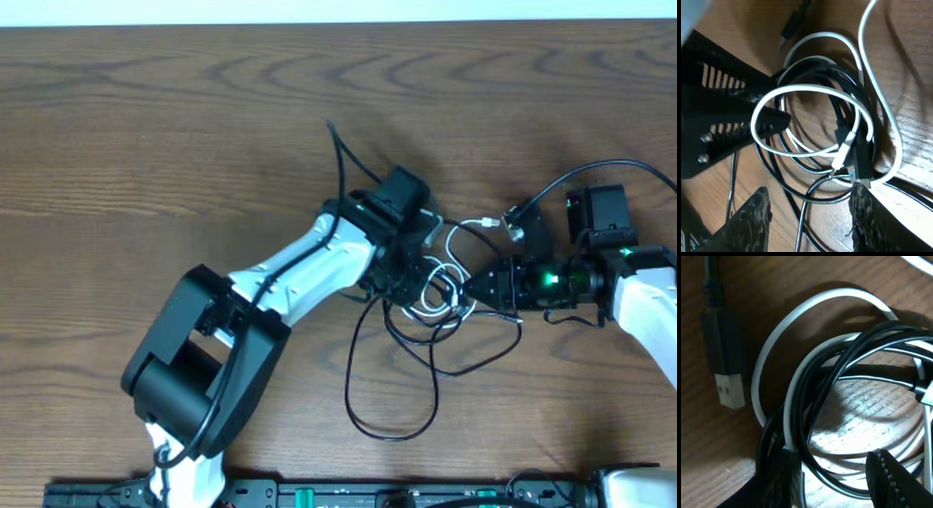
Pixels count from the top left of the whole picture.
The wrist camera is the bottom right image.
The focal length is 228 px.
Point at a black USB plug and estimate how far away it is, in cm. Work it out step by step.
Position in the image: (724, 361)
Opposite edges: (703, 335), (737, 329)
Span in pixels = √((737 − 703)² + (335 − 329)²) = 35 px
Physical span ≈ 1.1 cm
Depth = focal length × physical span ÷ span in pixels = 228 × 1.1 ÷ 35 = 7.2 cm
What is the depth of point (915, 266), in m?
0.100
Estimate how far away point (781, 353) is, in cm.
9.3
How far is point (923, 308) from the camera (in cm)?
10.7
